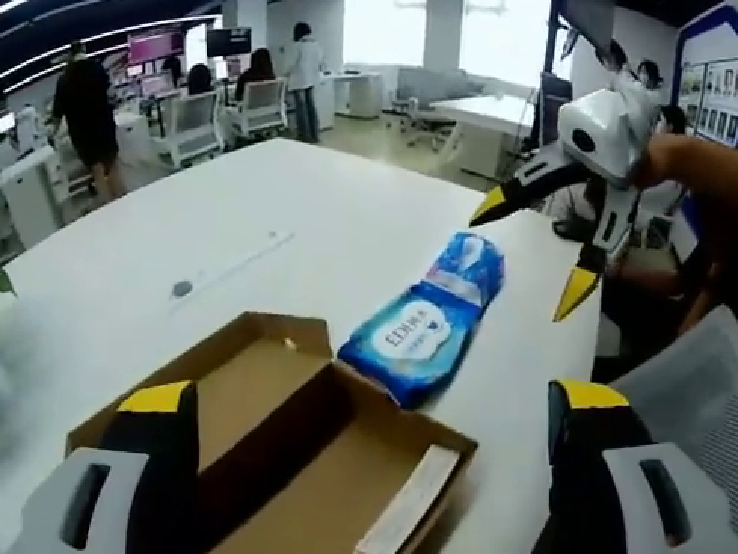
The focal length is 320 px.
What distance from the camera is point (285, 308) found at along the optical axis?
18.03 inches

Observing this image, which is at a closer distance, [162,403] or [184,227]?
[162,403]

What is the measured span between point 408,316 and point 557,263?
1.198 feet

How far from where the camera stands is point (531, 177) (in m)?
0.27

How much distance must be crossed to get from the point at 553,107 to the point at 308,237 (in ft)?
2.69

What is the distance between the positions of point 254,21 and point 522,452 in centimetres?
731.7

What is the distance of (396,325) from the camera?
39.4cm

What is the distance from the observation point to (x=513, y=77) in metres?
3.66

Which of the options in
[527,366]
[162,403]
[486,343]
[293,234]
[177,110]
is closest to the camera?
[162,403]

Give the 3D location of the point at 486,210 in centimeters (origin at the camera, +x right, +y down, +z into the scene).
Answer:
(11.7, -6.4, 29.7)

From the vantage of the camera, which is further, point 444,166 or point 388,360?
point 444,166

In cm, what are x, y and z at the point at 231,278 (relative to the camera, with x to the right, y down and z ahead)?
(-23.0, 0.6, 50.2)

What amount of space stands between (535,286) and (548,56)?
0.81 meters

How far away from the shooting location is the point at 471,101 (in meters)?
2.37

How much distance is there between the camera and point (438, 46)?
395.7 cm

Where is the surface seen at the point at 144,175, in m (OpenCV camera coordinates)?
(-2.042, -0.852, 2.248)

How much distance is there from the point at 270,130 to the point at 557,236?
3098 millimetres

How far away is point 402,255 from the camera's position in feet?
1.85

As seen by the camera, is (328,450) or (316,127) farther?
(316,127)

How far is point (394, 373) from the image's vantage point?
33.2 centimetres

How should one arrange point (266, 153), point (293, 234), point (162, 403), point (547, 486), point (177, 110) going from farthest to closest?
point (177, 110) → point (266, 153) → point (293, 234) → point (547, 486) → point (162, 403)

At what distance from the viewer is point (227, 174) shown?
0.86 metres

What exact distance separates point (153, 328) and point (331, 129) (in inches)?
174.07
